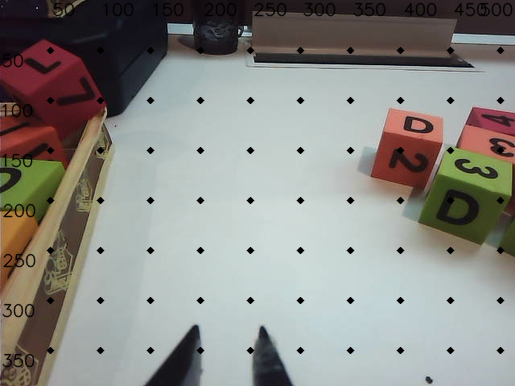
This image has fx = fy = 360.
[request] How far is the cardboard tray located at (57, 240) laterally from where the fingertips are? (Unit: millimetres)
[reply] Something like 115 mm to the left.
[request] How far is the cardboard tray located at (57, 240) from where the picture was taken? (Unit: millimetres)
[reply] That's 218 mm.
